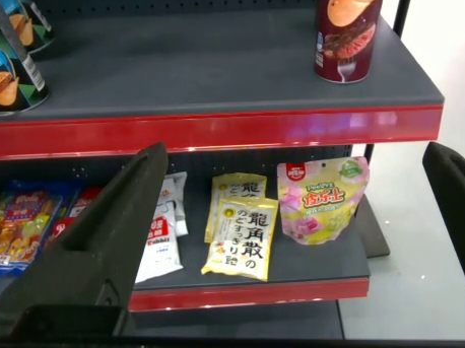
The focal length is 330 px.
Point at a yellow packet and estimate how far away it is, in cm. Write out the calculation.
Location: (241, 246)
Edges: (215, 233), (271, 241)
Size in pixels = √((271 - 215)² + (241 - 233)²) = 57 px
Real size ≈ 12.4 cm
Depth = focal length × real size / size in pixels = 330 × 12.4 / 57 = 71.8 cm
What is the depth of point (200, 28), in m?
0.521
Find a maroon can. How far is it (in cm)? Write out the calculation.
Location: (348, 7)
Edges: (317, 30), (374, 33)
Size in pixels = √((374 - 317)² + (33 - 30)²) = 57 px
Real size ≈ 6.1 cm
Depth = focal length × real size / size in pixels = 330 × 6.1 / 57 = 35.3 cm
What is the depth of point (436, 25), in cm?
266.6
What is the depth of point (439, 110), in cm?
36.6
